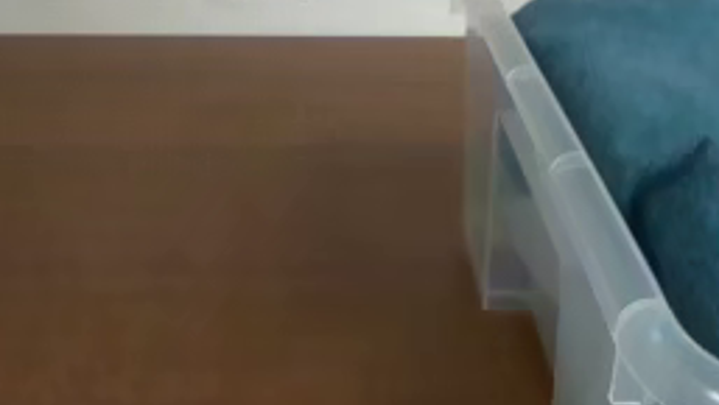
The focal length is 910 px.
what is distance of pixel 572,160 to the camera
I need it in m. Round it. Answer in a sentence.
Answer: The camera is separated from pixel 572,160 by 0.23 meters.
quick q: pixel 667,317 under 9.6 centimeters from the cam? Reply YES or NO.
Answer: NO
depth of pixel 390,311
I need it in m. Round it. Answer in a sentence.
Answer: Seen from the camera, pixel 390,311 lies at a depth of 0.39 meters.
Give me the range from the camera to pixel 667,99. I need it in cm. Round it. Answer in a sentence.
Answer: Along the camera's viewing axis, pixel 667,99 is 29 centimeters out.
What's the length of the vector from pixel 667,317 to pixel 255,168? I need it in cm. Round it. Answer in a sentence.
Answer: The direct distance between pixel 667,317 and pixel 255,168 works out to 32 centimeters.
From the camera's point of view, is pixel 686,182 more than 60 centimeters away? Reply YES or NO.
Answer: NO
